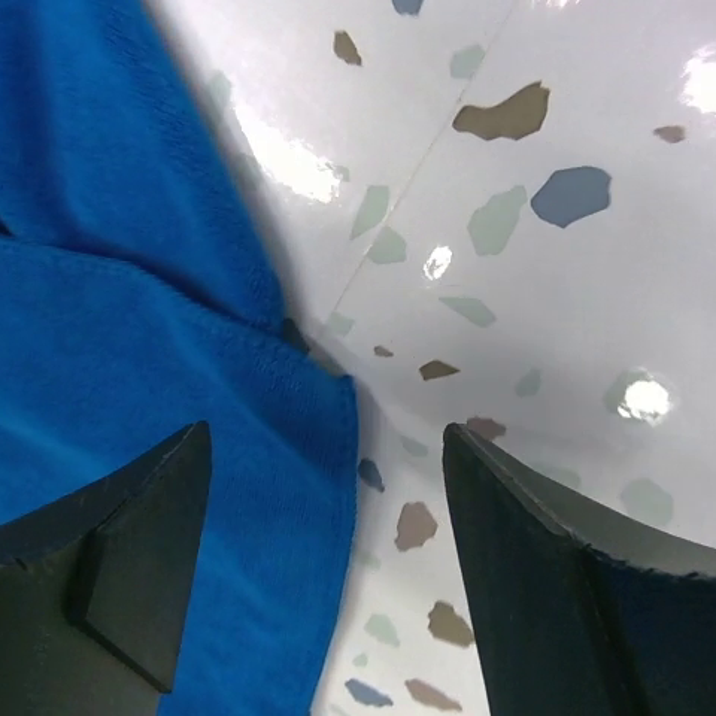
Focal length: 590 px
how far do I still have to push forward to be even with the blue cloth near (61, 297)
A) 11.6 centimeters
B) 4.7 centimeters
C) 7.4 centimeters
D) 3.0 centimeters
B
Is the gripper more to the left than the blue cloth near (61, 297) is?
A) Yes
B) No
B
